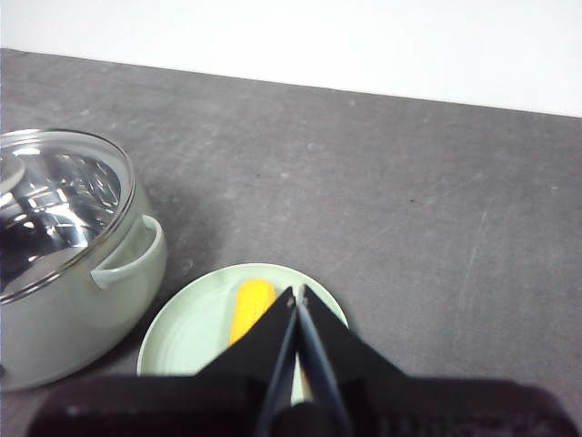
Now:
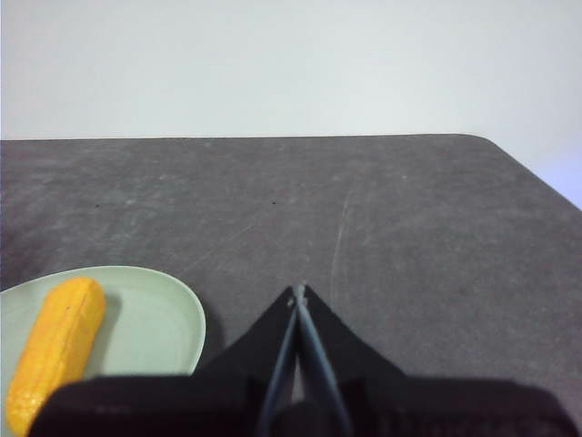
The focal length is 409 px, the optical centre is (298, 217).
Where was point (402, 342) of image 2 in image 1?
hidden
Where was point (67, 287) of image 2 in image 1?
[253, 290]
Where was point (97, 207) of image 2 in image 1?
[258, 177]
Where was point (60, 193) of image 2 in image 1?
[226, 153]
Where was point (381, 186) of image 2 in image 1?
[526, 196]
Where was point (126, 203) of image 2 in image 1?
[281, 176]
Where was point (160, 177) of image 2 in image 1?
[308, 146]
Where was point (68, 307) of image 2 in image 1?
[256, 312]
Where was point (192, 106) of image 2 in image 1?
[343, 59]
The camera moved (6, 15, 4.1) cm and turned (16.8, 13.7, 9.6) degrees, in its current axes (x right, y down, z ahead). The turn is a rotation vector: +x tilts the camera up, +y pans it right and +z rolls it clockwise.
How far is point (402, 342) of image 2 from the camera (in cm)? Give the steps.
Match in image 1: hidden, so can't triangulate
Estimated depth: about 31.5 cm
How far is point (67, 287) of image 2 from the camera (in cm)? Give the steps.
Match in image 1: (253, 290)
Lens distortion: small
Corrected for the turn = (253, 290) rotated by (-16.8, -13.7, -9.6) degrees = (165, 450)
Disparity in y = 450 - 287 = 163 px
Pixels from centre = 450 - 217 = 233 px
Depth = (focal length * move down - pixels from centre * move ahead) / disparity = (409 * 15 - 233 * 4.1) / 163 = (6135 - 955.3) / 163 = 5179.7 / 163 = 31.8 cm
